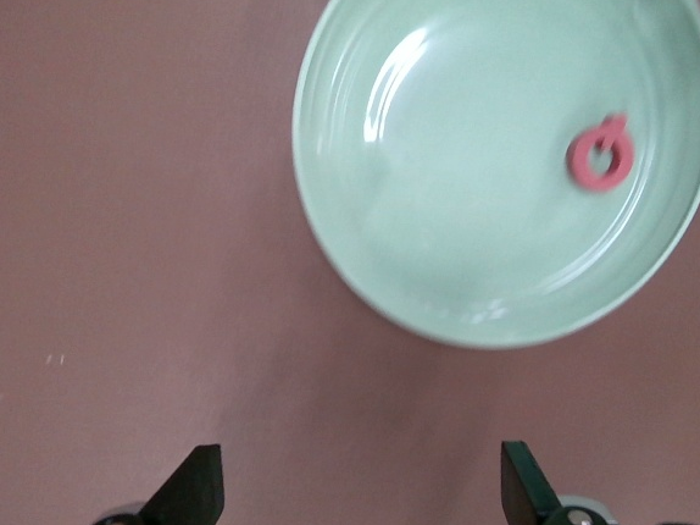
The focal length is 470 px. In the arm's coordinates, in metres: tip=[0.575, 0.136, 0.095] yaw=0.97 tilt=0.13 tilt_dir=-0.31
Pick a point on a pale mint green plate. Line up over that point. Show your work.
Pale mint green plate: at (445, 97)
Spot straight below the gripper: (364, 344)
Gap right in the picture ≈ 0.043 m
Gap up in the picture ≈ 0.128 m
Picture right, in the arm's axes = (cos(yaw), sin(yaw)) = (cos(0.97), sin(0.97)) = (0.565, 0.825)
Picture up, in the arm's axes = (-sin(yaw), cos(yaw)) = (-0.825, 0.565)
Move = gap right × picture right + gap up × picture up = 0.043 × (0.565, 0.825) + 0.128 × (-0.825, 0.565) = (-0.081, 0.108) m
New position = tip + move = (0.575, 0.136) + (-0.081, 0.108) = (0.494, 0.244) m
Length of the move = √((-0.081)² + 0.108²) = 0.135 m
Already lined up (within 0.02 m)? 0.135 ≥ 0.02, so no
